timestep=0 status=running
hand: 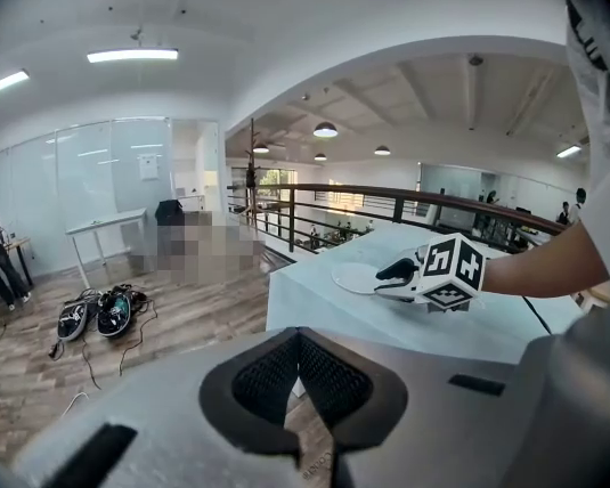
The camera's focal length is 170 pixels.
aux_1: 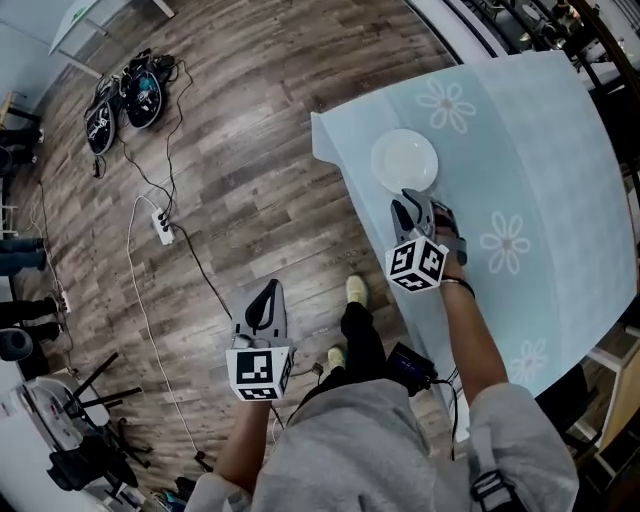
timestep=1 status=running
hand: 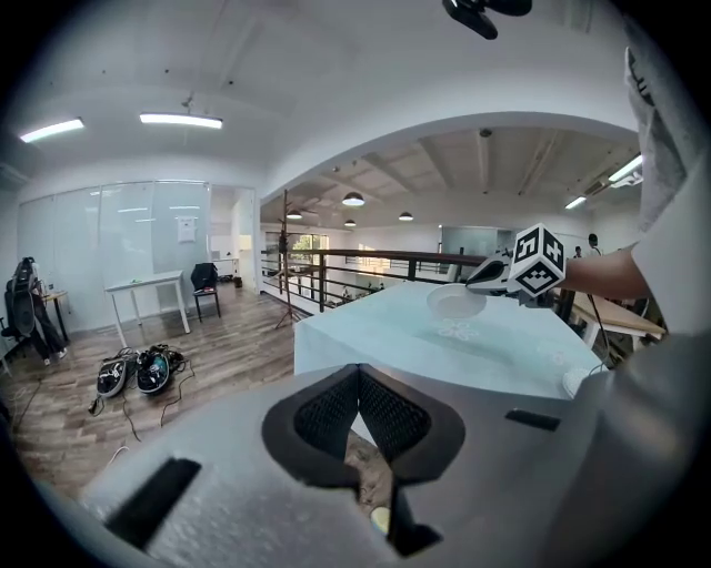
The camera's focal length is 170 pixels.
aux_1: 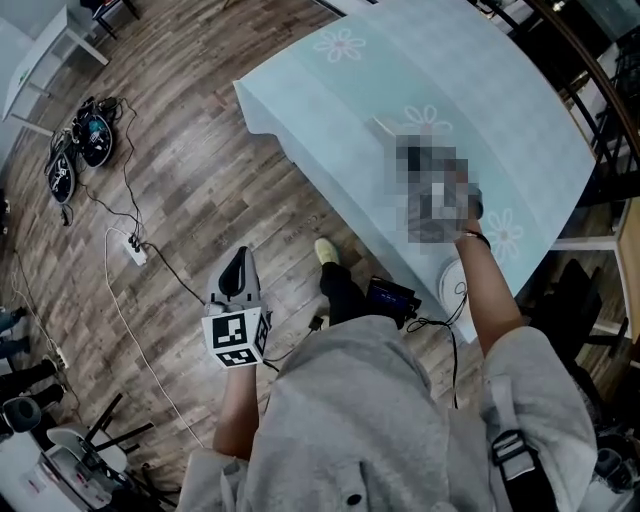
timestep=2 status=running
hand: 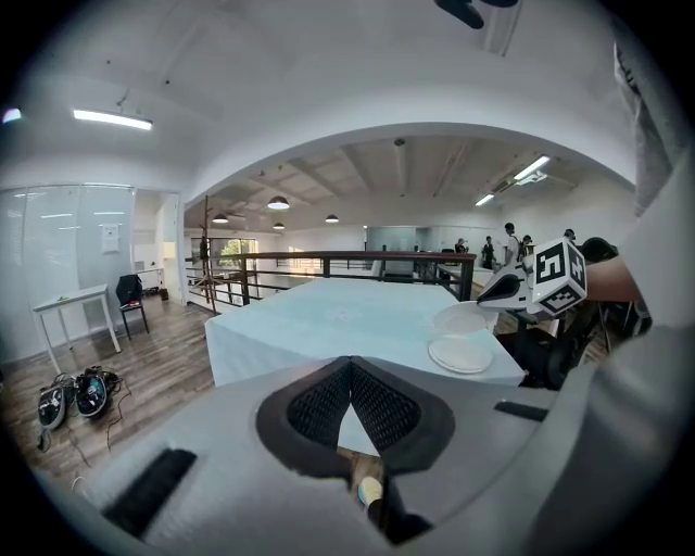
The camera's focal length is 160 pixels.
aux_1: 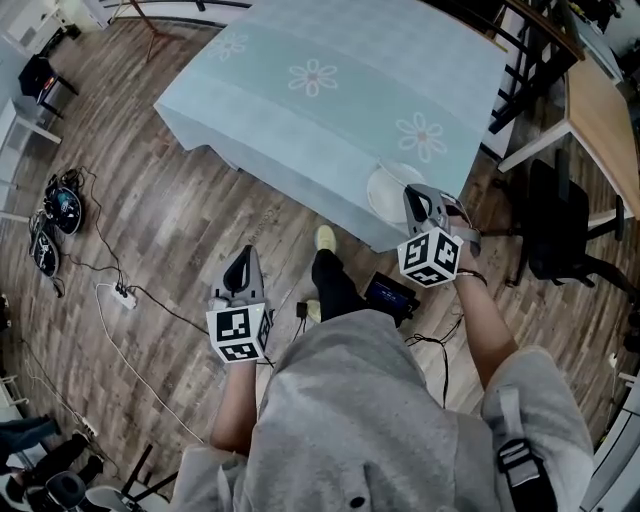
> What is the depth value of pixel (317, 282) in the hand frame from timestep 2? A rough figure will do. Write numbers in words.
One hundred twenty-five centimetres
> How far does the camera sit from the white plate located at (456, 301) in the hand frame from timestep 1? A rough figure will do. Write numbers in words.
Thirty-five centimetres
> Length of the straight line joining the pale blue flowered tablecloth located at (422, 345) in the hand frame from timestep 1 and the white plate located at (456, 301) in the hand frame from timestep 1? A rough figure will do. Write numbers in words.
Sixteen centimetres
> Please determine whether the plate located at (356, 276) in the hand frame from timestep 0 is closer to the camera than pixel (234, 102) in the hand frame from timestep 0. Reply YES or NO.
YES
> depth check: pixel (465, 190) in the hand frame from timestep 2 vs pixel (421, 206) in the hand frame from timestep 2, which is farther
Pixel (421, 206) in the hand frame from timestep 2
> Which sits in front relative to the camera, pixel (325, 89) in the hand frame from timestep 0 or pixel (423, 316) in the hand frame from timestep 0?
Pixel (423, 316) in the hand frame from timestep 0
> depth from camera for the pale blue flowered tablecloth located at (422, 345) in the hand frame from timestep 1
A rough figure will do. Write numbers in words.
Forty-four centimetres
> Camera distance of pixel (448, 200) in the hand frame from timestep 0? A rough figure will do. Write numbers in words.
Ninety-five centimetres
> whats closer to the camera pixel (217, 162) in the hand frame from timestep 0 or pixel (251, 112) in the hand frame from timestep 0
Pixel (251, 112) in the hand frame from timestep 0
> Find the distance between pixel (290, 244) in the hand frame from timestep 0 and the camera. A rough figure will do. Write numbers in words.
Two hundred twenty-eight centimetres
